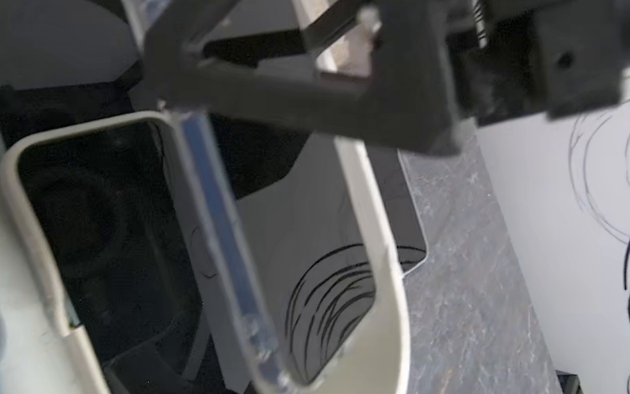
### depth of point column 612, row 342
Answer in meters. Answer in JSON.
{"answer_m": 0.579}

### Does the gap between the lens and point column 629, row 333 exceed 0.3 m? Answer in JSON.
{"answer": true}

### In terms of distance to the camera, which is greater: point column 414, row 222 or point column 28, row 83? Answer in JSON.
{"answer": "point column 414, row 222"}

